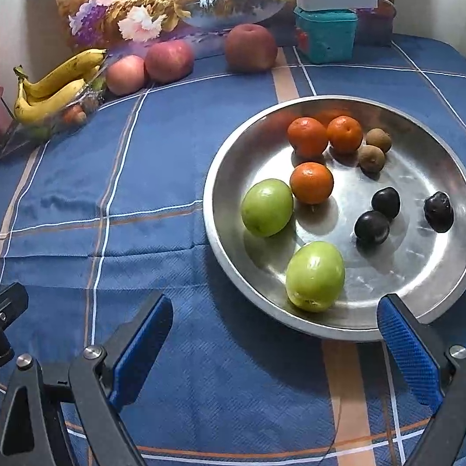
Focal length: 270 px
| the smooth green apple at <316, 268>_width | 3.8 centimeters |
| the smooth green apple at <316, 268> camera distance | 16.5 centimeters |
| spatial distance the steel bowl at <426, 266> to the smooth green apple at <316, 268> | 10.2 centimeters |
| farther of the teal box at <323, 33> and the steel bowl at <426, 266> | the teal box |
